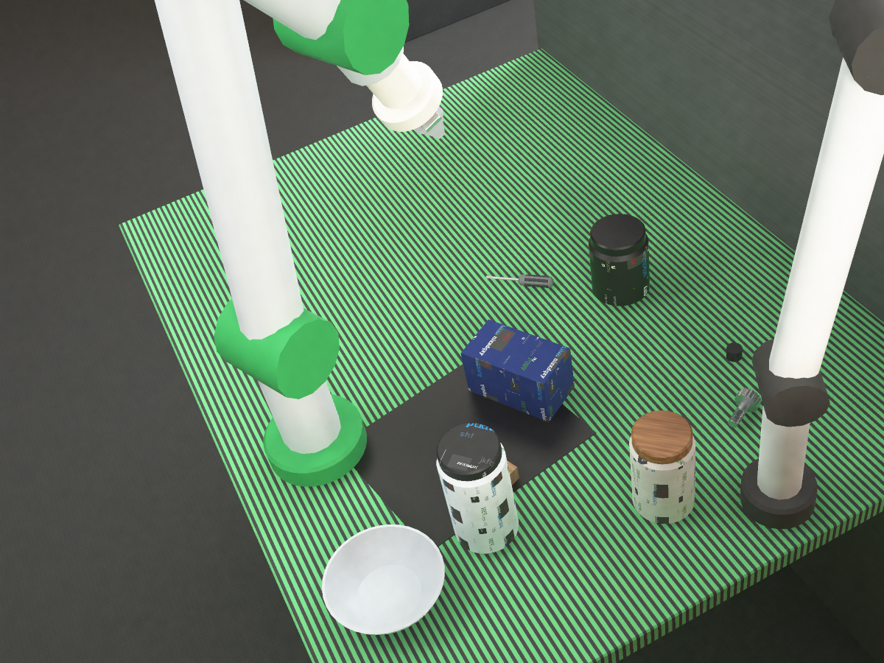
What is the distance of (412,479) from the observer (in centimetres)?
126.7

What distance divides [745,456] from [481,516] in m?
0.325

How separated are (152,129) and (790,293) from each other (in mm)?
2699

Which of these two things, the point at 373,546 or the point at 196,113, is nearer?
the point at 196,113

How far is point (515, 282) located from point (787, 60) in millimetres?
457

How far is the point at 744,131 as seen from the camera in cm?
142.1

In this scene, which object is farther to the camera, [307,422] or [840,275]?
[307,422]

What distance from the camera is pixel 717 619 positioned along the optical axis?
6.026 feet

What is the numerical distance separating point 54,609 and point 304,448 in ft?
3.557

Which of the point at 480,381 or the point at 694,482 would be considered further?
the point at 480,381

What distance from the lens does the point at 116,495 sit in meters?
2.258

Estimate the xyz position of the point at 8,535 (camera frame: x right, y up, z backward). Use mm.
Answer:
(-916, -431, -2230)

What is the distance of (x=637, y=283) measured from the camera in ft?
4.543

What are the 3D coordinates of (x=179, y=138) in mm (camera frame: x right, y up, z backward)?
(-800, 587, -3212)

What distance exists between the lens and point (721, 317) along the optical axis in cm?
137.1

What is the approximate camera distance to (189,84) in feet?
3.132

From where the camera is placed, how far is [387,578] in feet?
3.849
